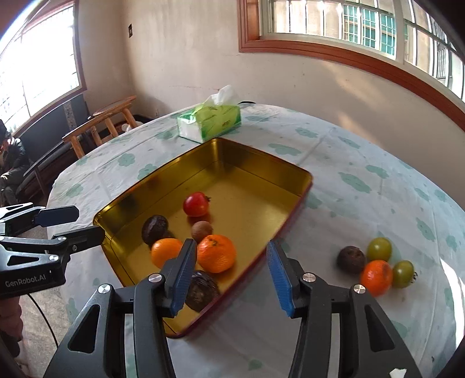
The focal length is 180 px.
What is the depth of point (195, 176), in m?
0.292
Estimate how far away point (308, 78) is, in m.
0.581
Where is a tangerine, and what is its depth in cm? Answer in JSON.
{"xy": [217, 252], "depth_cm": 16.0}
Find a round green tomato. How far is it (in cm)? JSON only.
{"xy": [380, 248], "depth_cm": 14.8}
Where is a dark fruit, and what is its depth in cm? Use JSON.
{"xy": [351, 260], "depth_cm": 15.5}
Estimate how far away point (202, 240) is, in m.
0.175
